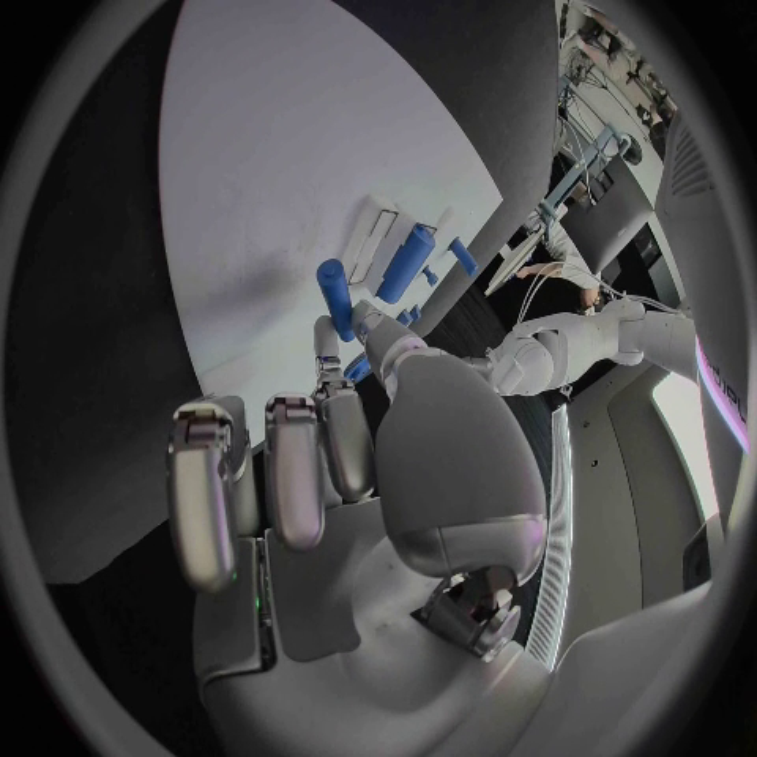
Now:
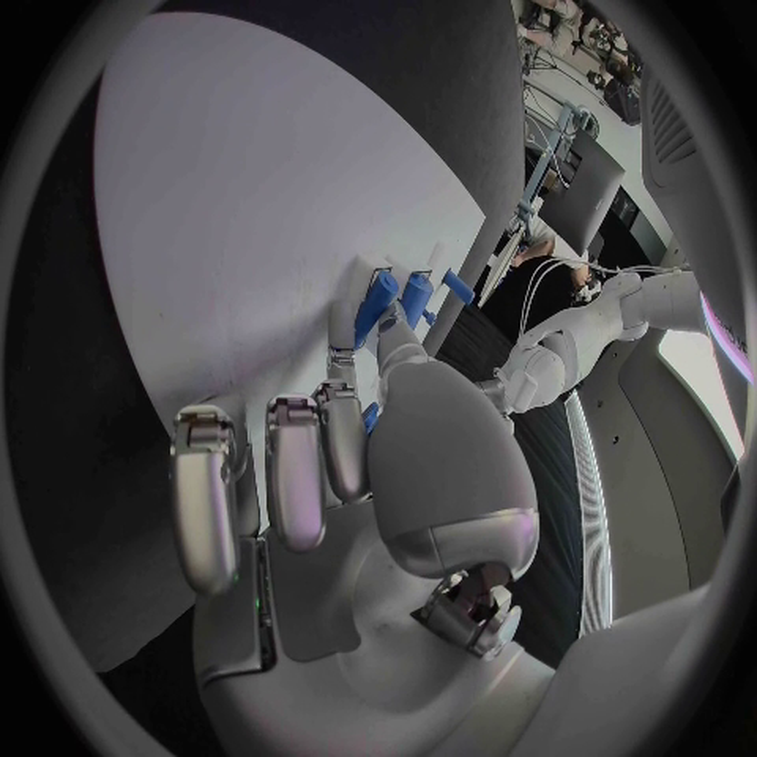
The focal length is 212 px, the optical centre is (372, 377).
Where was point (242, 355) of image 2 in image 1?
[253, 256]
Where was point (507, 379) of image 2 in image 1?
[496, 360]
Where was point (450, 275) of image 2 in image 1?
[458, 244]
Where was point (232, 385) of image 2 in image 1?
[240, 282]
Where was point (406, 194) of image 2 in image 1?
[422, 153]
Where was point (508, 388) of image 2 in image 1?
[496, 369]
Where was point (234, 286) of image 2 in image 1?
[258, 191]
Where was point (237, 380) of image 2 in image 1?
[245, 279]
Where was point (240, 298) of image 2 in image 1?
[261, 203]
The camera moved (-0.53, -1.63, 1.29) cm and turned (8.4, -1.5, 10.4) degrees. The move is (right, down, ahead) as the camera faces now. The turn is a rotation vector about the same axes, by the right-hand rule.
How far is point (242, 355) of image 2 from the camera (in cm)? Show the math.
Same point in image 1: (253, 256)
Lens distortion: too large to triangulate
Depth by eye ≈ 8.8 cm
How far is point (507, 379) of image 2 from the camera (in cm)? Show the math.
Same point in image 1: (496, 360)
Lens distortion: too large to triangulate
Depth by eye ≈ 34.5 cm
